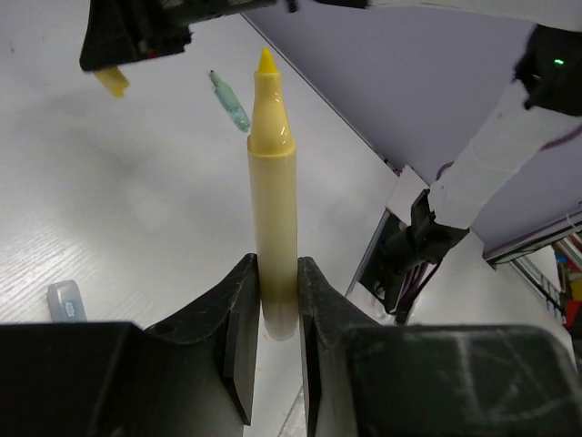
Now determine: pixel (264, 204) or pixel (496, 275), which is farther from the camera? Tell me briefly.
Out of pixel (264, 204) and pixel (496, 275), the one further from the camera is pixel (496, 275).
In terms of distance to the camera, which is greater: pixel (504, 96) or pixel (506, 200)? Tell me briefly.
Between pixel (504, 96) and pixel (506, 200), the more distant from the lens is pixel (506, 200).
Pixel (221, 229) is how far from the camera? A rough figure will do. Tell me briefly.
Pixel (221, 229) lies at roughly 18 in from the camera.
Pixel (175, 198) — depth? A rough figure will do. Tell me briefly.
The camera sees pixel (175, 198) at a depth of 17 in.
